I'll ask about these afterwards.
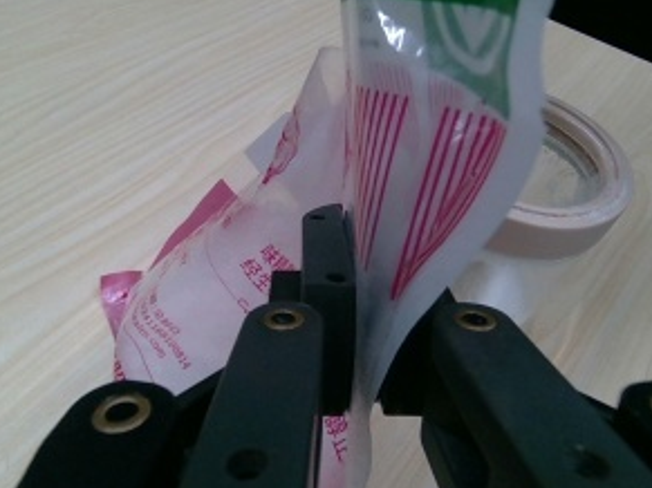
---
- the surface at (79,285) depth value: 8.7 inches
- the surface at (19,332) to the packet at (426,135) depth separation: 5.1 inches
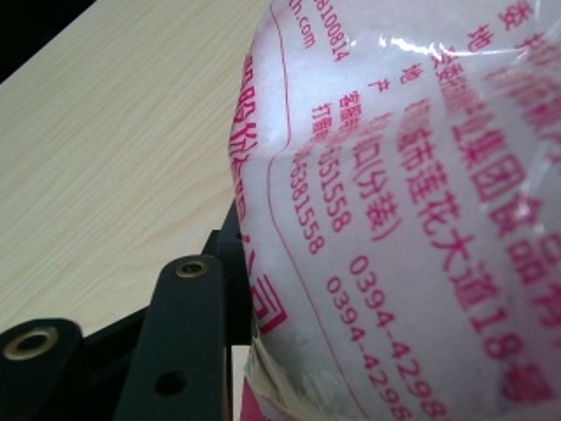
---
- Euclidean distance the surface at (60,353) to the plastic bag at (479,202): 2.2 inches
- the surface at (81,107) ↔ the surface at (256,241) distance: 12.4 inches
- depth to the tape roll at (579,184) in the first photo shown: 7.3 inches
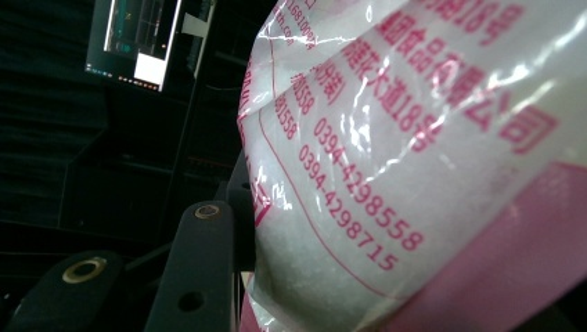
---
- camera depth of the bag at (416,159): 1.9 inches
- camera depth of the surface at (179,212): 60.8 inches
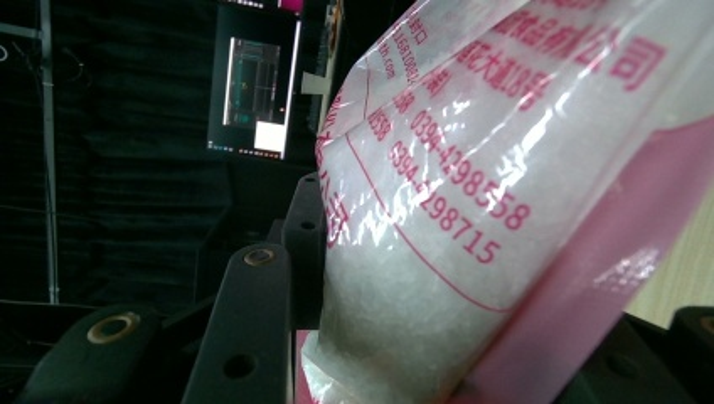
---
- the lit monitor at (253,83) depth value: 72.8 inches
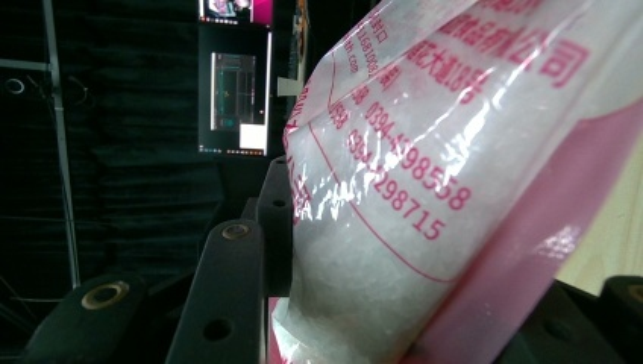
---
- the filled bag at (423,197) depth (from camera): 2.5 inches
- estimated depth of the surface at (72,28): 80.5 inches
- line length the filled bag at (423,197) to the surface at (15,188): 121.7 inches
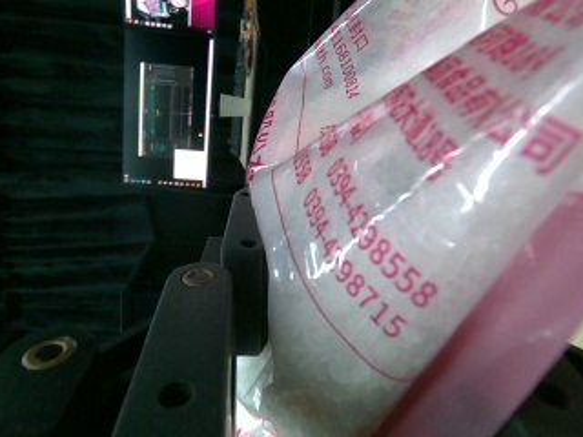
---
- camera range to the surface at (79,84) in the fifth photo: 83.7 inches
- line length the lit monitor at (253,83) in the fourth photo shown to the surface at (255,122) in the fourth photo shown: 7.6 inches
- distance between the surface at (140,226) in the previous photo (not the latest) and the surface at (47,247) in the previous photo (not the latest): 28.6 inches
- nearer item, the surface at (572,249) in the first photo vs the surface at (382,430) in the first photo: The surface at (572,249) in the first photo
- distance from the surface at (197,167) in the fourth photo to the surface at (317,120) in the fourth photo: 37.3 inches
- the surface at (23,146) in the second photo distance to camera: 13.0 inches
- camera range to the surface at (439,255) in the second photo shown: 1.8 inches
